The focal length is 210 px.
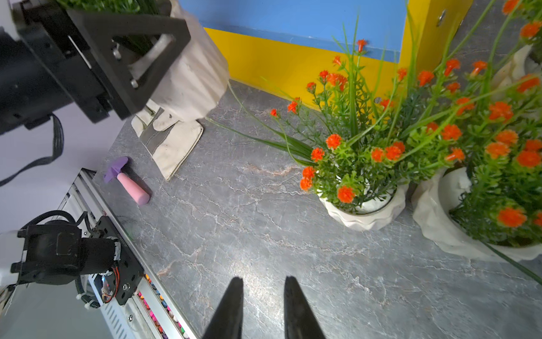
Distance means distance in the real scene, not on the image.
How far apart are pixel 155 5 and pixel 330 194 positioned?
18.9 cm

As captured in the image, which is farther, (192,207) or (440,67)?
(192,207)

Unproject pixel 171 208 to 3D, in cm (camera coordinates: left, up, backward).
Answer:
(19.2, -7.0, -40.3)

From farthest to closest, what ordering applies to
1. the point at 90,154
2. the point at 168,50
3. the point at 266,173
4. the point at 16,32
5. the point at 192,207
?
the point at 90,154
the point at 192,207
the point at 266,173
the point at 168,50
the point at 16,32

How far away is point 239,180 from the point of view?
1.177 feet

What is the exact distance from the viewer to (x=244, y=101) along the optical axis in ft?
1.33

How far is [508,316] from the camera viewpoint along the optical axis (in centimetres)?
20.5

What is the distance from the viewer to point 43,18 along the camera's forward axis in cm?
11.6

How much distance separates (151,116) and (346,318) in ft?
1.74

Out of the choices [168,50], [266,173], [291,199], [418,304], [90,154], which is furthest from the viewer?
[90,154]

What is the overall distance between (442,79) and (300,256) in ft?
0.76

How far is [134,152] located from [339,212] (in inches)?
19.65

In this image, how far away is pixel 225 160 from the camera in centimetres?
38.3

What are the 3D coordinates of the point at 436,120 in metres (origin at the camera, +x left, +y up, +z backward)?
(-0.096, 0.027, -0.129)

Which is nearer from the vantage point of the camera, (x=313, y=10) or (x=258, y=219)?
(x=313, y=10)

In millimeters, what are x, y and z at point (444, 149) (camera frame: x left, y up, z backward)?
(-100, 11, -129)

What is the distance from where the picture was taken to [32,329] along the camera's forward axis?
465mm

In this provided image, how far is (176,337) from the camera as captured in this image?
0.33 meters

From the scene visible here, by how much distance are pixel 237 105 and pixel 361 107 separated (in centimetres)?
29.7

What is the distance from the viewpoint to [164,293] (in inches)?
14.14

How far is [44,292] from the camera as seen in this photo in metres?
0.49

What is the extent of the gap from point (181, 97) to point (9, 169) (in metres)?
0.59

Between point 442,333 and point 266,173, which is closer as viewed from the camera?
point 442,333
